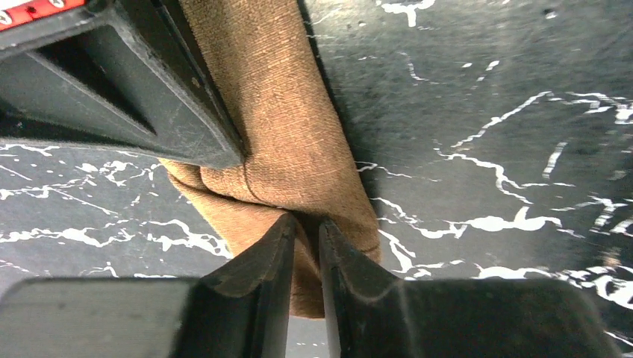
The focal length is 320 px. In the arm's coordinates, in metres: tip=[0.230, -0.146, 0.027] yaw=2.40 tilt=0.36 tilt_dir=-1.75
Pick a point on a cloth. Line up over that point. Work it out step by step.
Cloth: pixel (295, 177)
Where the gripper would land: (305, 220)
Gap right in the picture ≈ -0.005 m
Gap up in the picture ≈ 0.023 m
Picture right, in the arm's axes = (cos(yaw), sin(yaw)) = (cos(2.40), sin(2.40)) = (-0.737, 0.675)
Picture up, in the arm's axes = (-sin(yaw), cos(yaw)) = (-0.675, -0.737)
Move = gap right × picture right + gap up × picture up = -0.005 × (-0.737, 0.675) + 0.023 × (-0.675, -0.737) = (-0.012, -0.020) m
Goal = tip + move = (0.230, -0.146) + (-0.012, -0.020) = (0.218, -0.166) m
Distance to move = √((-0.012)² + (-0.020)²) = 0.023 m
Lined up before the move (within 0.02 m)? 0.023 ≥ 0.02, so no
